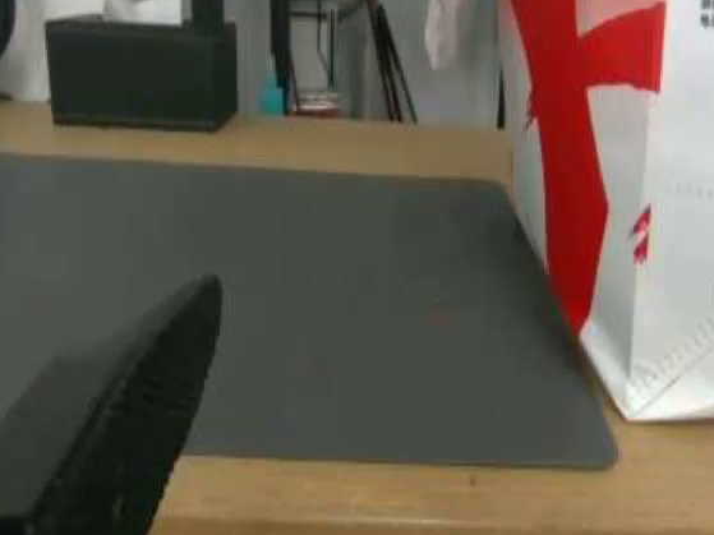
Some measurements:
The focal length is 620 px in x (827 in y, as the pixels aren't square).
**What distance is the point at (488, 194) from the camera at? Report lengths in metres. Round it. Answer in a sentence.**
The point at (488, 194) lies at roughly 0.63 m from the camera.

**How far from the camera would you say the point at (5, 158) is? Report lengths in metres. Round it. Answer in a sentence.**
The point at (5, 158) is at a depth of 0.67 m.

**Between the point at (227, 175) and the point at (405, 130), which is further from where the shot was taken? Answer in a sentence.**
Depth comparison of the point at (405, 130) and the point at (227, 175): the farther is the point at (405, 130).

